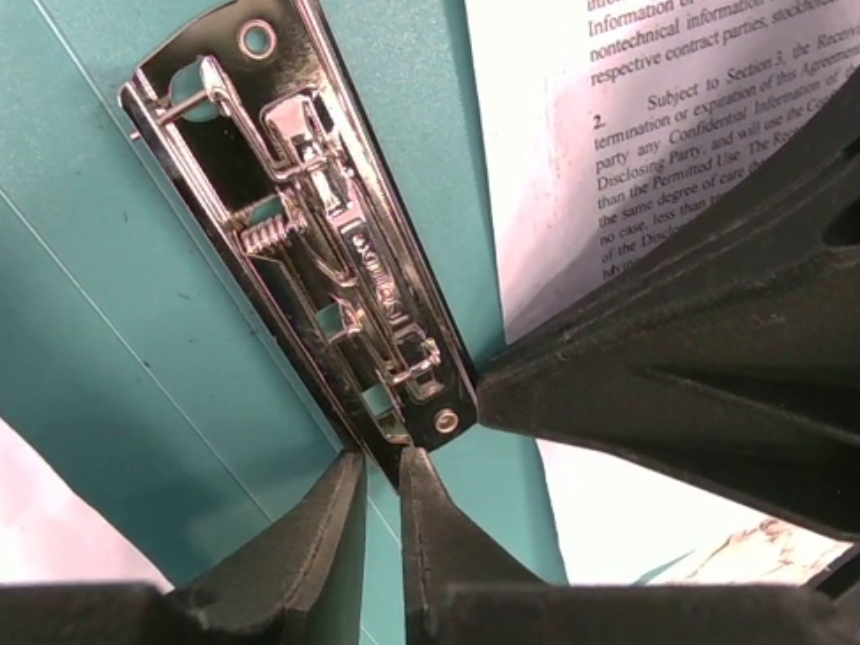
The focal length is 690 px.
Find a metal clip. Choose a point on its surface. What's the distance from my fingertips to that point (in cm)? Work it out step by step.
Where the fingertips would meet: at (386, 461), depth ≈ 14.9 cm
Metal clip: at (244, 108), depth ≈ 11.2 cm
Ahead = object depth - fingertip depth = 11.2 - 14.9 = -3.7 cm
Right of the fingertips ≈ -2.2 cm
Down from the fingertips ≈ -6.2 cm
Distance = √(ahead² + right² + down²) = √((-3.7)² + (-2.2)² + (-6.2)²) = 7.5 cm
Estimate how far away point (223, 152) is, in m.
0.115
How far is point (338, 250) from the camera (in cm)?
13.0
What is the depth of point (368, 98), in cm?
12.0
